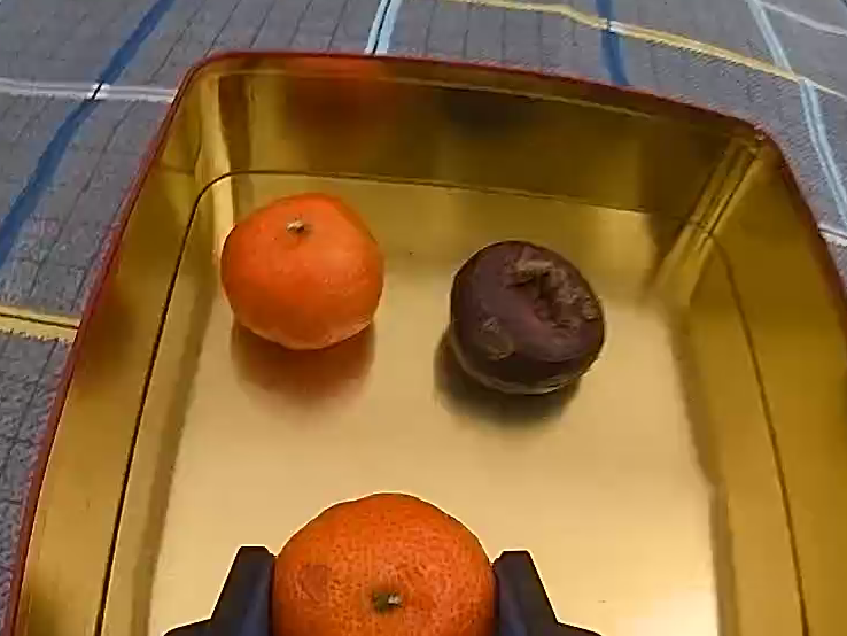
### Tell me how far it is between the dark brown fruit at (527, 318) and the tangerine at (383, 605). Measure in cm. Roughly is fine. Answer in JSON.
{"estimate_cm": 9}

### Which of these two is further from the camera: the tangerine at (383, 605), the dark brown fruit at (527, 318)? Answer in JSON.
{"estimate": "dark brown fruit"}

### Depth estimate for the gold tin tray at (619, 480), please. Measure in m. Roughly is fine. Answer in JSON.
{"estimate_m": 0.18}

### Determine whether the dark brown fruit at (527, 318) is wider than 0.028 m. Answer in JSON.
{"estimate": true}

